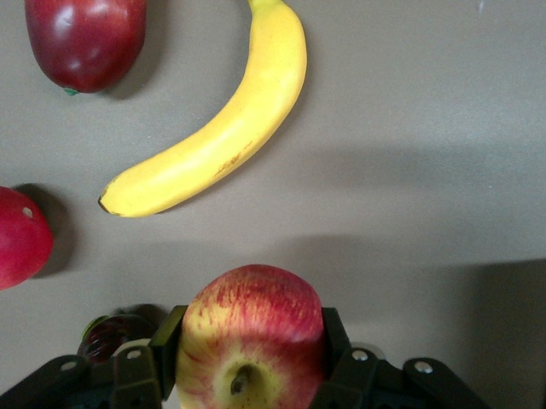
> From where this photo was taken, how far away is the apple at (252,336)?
Depth: 12.4 cm.
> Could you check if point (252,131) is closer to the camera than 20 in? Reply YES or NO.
YES.
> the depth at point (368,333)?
Looks like 26.1 cm.
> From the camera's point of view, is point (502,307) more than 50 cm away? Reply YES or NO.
NO.
